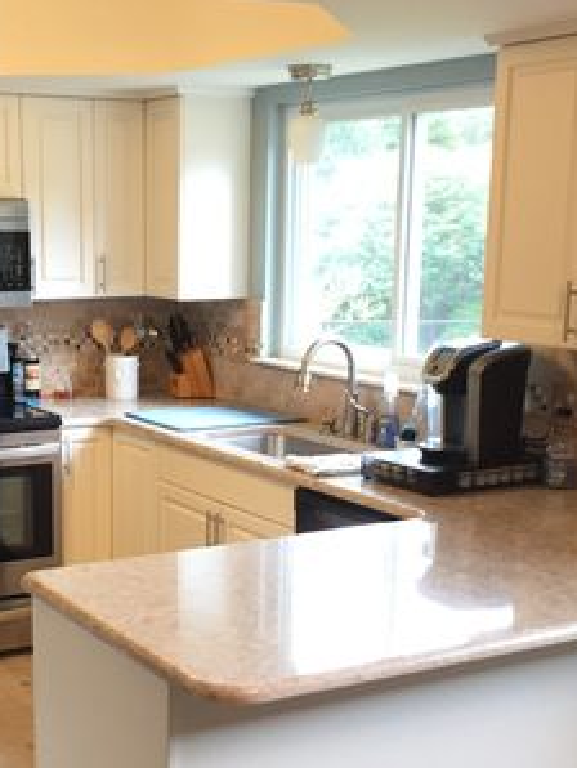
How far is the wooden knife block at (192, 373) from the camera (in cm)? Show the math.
Edge pixels: (193, 346), (193, 400)
Real size: about 22.5 cm
Apparent size = 400 - 346 = 54 px
Focal length: about 1120 px
Depth = focal length * real size / apparent size = 1120 * 22.5 / 54 = 466.7 cm
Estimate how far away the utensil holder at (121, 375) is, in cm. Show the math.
Edge pixels: (121, 353), (121, 402)
Real size: about 20.1 cm
Apparent size = 402 - 353 = 49 px
Depth = focal length * real size / apparent size = 1120 * 20.1 / 49 = 459.4 cm
